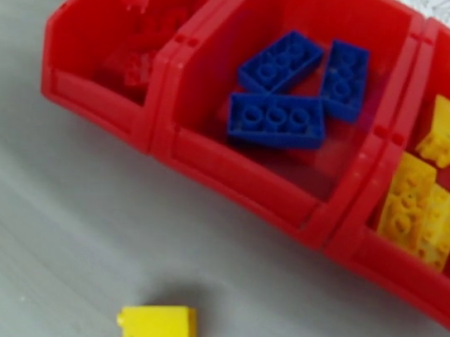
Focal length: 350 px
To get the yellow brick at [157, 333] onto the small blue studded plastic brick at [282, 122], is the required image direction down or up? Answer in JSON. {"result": "up"}
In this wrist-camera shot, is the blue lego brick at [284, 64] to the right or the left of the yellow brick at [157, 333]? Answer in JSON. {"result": "right"}
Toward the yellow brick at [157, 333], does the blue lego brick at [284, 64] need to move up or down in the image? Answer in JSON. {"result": "down"}
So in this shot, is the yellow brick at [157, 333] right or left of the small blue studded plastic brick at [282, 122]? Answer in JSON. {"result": "left"}
